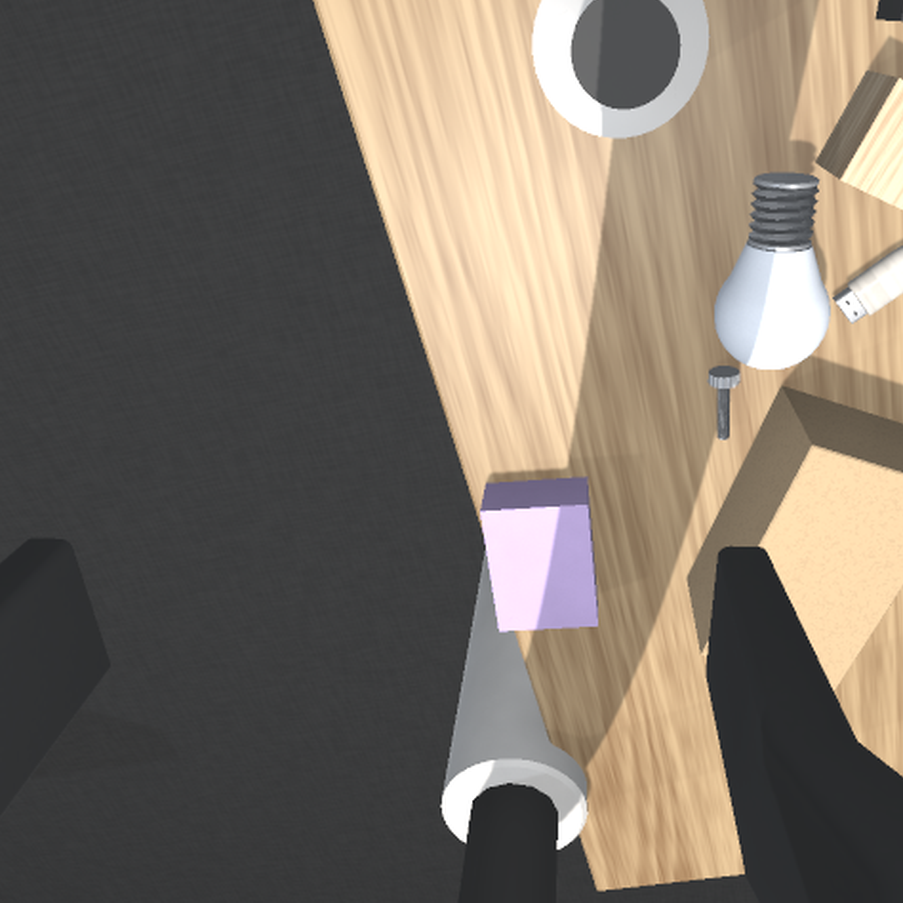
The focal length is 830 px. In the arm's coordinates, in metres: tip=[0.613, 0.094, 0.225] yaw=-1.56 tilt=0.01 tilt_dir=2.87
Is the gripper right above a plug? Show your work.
Plug: pixel (881, 282)
Spot straight below the gripper: (533, 160)
Offset right in the picture ≈ 0.149 m
Offset up in the picture ≈ -0.048 m
Picture right, in the arm's axes = (cos(yaw), sin(yaw)) = (cos(-1.56), sin(-1.56)) = (0.011, -1.000)
Picture up, in the arm's axes = (-sin(yaw), cos(yaw)) = (1.000, 0.011)
Move = offset right × picture right + offset up × picture up = 0.149 × (0.011, -1.000) + (-0.048) × (1.000, 0.011) = (-0.046, -0.150) m
New position = tip + move = (0.613, 0.094) + (-0.046, -0.150) = (0.567, -0.056) m
Length of the move = √((-0.046)² + (-0.150)²) = 0.157 m
Lined up (within 0.02 m)? 0.157 ≥ 0.02, so no
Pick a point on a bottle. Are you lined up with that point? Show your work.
Bottle: pixel (620, 56)
Spot straight below the gripper: (533, 160)
Offset right in the picture ≈ 0.030 m
Offset up in the picture ≈ 0.046 m
Picture right, in the arm's axes = (cos(yaw), sin(yaw)) = (cos(-1.56), sin(-1.56)) = (0.011, -1.000)
Picture up, in the arm's axes = (-sin(yaw), cos(yaw)) = (1.000, 0.011)
Move = offset right × picture right + offset up × picture up = 0.030 × (0.011, -1.000) + 0.046 × (1.000, 0.011) = (0.046, -0.029) m
New position = tip + move = (0.613, 0.094) + (0.046, -0.029) = (0.659, 0.065) m
Length of the move = √(0.046² + (-0.029)²) = 0.054 m
Lined up (within 0.02 m)? 0.054 ≥ 0.02, so no
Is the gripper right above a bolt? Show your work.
Bolt: pixel (722, 383)
Spot straight below the gripper: (533, 160)
Offset right in the picture ≈ 0.086 m
Offset up in the picture ≈ -0.095 m
Picture right, in the arm's axes = (cos(yaw), sin(yaw)) = (cos(-1.56), sin(-1.56)) = (0.011, -1.000)
Picture up, in the arm's axes = (-sin(yaw), cos(yaw)) = (1.000, 0.011)
Move = offset right × picture right + offset up × picture up = 0.086 × (0.011, -1.000) + (-0.095) × (1.000, 0.011) = (-0.094, -0.087) m
New position = tip + move = (0.613, 0.094) + (-0.094, -0.087) = (0.519, 0.007) m
Length of the move = √((-0.094)² + (-0.087)²) = 0.128 m
Lined up (within 0.02 m)? 0.128 ≥ 0.02, so no
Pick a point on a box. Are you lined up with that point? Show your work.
Box: pixel (829, 519)
Spot straight below the gripper: (533, 160)
Offset right in the picture ≈ 0.128 m
Offset up in the picture ≈ -0.136 m
Picture right, in the arm's axes = (cos(yaw), sin(yaw)) = (cos(-1.56), sin(-1.56)) = (0.011, -1.000)
Picture up, in the arm's axes = (-sin(yaw), cos(yaw)) = (1.000, 0.011)
Move = offset right × picture right + offset up × picture up = 0.128 × (0.011, -1.000) + (-0.136) × (1.000, 0.011) = (-0.135, -0.129) m
New position = tip + move = (0.613, 0.094) + (-0.135, -0.129) = (0.478, -0.035) m
Length of the move = √((-0.135)² + (-0.129)²) = 0.187 m
Lined up (within 0.02 m)? 0.187 ≥ 0.02, so no
